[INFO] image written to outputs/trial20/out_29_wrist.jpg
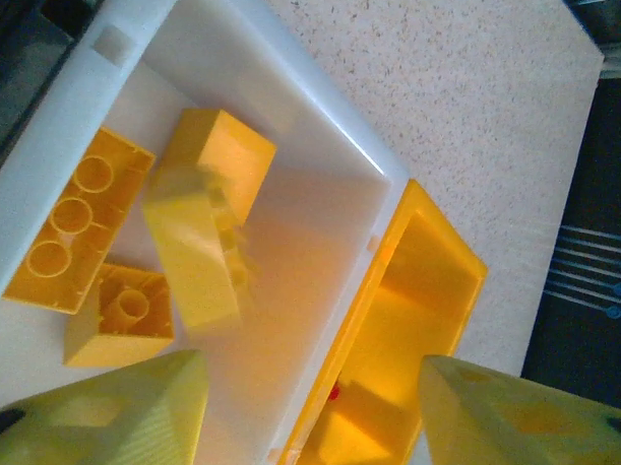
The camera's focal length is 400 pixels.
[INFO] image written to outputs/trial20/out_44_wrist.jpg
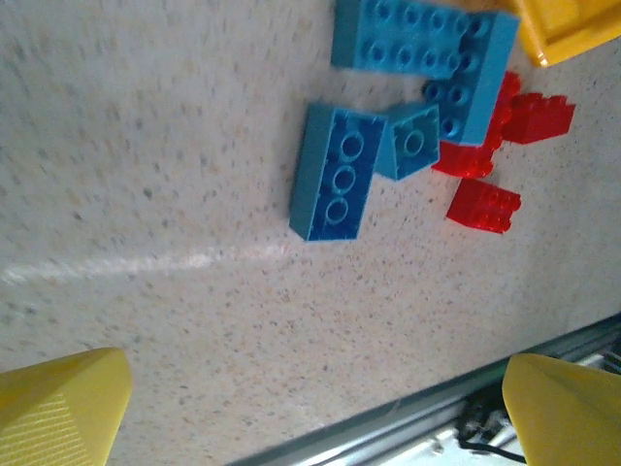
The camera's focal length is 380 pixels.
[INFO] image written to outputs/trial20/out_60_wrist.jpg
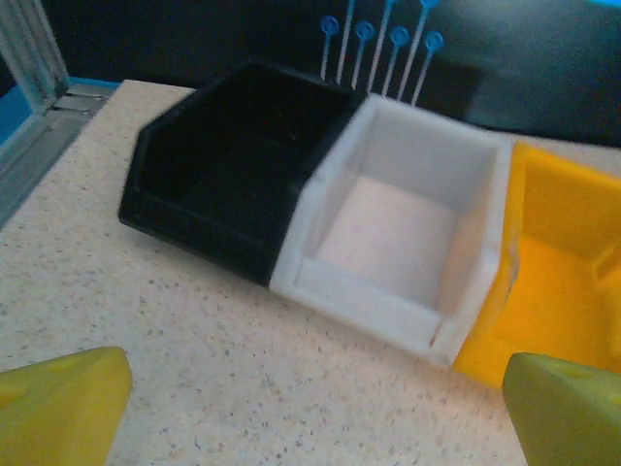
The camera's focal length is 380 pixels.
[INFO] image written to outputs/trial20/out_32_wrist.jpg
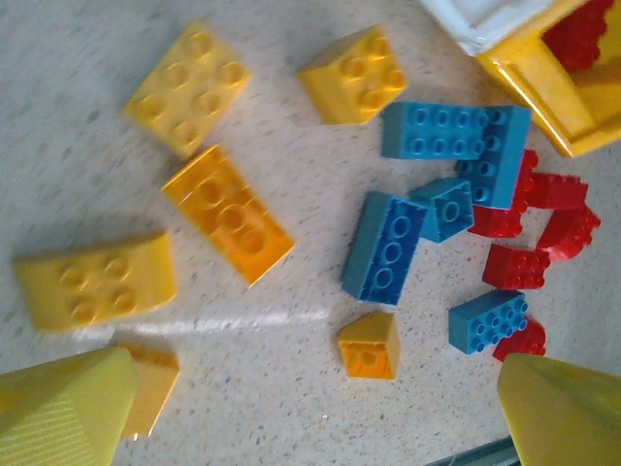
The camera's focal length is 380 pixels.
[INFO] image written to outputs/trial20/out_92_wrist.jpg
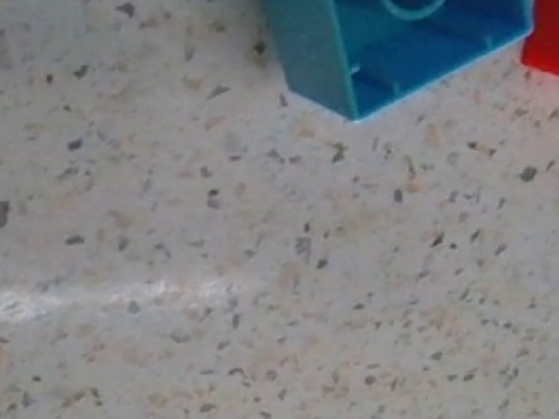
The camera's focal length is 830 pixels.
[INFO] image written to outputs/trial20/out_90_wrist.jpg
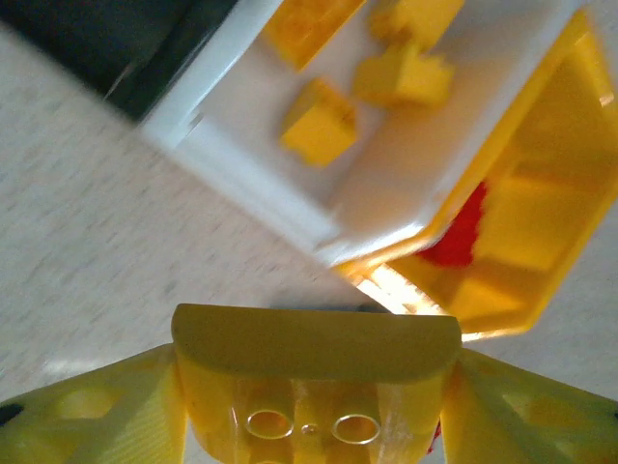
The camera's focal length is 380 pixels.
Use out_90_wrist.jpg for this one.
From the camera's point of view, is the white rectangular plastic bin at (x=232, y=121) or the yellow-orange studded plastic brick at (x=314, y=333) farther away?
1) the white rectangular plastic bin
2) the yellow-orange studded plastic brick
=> 1
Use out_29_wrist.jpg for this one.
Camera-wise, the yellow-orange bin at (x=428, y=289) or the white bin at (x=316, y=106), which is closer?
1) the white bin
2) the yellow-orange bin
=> 1
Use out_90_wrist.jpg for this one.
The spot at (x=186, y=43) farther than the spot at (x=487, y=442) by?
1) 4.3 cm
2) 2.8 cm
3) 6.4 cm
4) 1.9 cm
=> 3
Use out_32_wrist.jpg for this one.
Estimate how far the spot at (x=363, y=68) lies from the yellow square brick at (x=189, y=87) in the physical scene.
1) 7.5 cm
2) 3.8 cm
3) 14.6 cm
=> 1
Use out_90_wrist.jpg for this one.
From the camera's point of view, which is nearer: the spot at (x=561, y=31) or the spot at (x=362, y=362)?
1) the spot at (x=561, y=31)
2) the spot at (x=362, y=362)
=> 2
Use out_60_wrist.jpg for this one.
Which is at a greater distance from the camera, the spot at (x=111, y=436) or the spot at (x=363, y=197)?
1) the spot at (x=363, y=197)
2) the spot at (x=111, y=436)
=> 1
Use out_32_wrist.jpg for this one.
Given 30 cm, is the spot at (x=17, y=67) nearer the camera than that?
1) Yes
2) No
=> 1
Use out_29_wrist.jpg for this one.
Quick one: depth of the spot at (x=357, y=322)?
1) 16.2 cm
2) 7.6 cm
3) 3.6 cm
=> 1
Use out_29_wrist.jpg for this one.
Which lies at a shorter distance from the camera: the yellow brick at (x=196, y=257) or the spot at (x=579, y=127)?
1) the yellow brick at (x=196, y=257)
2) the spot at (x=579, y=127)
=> 1
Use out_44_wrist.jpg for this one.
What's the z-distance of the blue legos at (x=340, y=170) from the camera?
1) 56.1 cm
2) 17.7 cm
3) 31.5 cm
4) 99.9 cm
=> 2
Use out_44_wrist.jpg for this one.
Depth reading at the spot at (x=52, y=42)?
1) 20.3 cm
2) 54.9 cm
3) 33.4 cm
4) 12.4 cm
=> 4
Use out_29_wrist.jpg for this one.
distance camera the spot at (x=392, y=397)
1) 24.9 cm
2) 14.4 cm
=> 1
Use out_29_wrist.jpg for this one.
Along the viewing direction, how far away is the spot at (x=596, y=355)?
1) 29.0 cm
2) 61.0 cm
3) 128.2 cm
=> 2
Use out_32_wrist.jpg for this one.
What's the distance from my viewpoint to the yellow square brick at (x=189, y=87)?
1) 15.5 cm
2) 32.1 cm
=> 1
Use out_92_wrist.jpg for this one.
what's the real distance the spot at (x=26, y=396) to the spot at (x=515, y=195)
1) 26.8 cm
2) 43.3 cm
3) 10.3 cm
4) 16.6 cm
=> 3
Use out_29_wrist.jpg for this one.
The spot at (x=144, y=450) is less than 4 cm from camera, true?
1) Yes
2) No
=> 2
